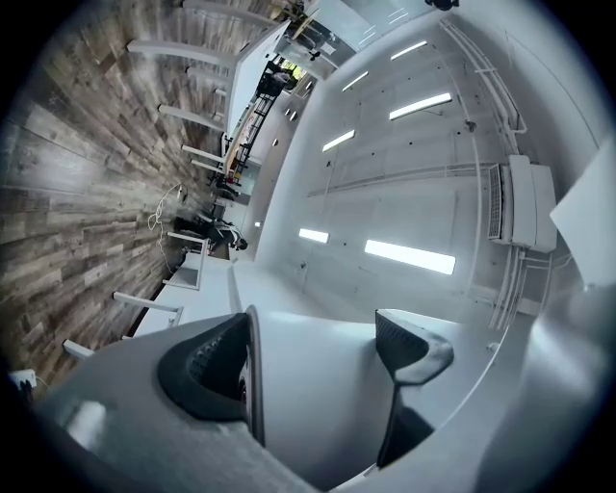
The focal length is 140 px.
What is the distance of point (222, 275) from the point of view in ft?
10.010

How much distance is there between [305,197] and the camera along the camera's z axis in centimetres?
467.3

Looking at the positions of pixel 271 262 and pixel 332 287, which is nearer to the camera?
pixel 332 287

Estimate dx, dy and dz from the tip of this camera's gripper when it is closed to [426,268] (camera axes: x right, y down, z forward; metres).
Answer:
(1.169, 0.197, 1.104)

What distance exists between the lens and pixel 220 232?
7.769 ft

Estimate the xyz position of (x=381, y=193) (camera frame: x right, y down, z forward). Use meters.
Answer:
(1.352, -0.935, 2.472)

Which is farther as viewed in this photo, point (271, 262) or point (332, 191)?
point (271, 262)

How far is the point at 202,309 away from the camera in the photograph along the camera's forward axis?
5.637 feet

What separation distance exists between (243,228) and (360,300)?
7.287 meters

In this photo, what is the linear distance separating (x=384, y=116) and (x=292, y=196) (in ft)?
11.607

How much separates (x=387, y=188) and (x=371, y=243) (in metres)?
1.287

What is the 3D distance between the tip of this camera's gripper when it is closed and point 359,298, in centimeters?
248.6

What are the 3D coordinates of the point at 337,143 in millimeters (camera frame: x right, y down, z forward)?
(674, -2358, 3037)

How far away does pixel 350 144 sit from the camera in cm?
373.8

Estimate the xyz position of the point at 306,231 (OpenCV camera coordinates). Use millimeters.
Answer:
(-53, -260, 3224)

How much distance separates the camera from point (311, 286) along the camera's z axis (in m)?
3.385

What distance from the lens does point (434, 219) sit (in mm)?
1658

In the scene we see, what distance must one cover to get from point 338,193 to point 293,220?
1.749 m

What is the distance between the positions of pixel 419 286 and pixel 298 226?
12.088 feet

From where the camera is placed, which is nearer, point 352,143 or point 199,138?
point 199,138

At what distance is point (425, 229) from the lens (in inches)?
68.51

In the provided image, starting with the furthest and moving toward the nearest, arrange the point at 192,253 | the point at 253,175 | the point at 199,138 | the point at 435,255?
1. the point at 253,175
2. the point at 192,253
3. the point at 199,138
4. the point at 435,255

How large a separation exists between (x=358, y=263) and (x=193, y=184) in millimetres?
3656

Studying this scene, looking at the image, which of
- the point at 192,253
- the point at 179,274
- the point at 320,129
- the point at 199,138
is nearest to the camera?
the point at 199,138

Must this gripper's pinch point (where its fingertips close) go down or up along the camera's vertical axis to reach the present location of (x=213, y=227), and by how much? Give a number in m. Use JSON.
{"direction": "up", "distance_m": 0.326}

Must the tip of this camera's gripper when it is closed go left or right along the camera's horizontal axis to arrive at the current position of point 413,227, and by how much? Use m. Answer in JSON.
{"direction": "right", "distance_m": 1.552}

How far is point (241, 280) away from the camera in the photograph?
287.6cm
